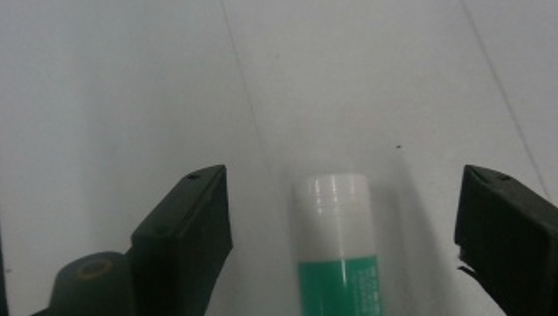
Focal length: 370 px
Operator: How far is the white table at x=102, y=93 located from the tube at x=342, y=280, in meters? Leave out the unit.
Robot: 0.121
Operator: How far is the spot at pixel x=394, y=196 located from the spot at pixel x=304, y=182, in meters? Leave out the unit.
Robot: 0.037
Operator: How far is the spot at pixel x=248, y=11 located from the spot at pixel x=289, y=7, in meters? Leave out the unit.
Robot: 0.017
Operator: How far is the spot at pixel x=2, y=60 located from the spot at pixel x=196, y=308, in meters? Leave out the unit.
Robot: 0.154
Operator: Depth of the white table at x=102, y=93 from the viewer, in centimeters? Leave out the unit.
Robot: 15.7
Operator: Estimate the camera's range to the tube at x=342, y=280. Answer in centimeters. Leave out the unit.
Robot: 10.1
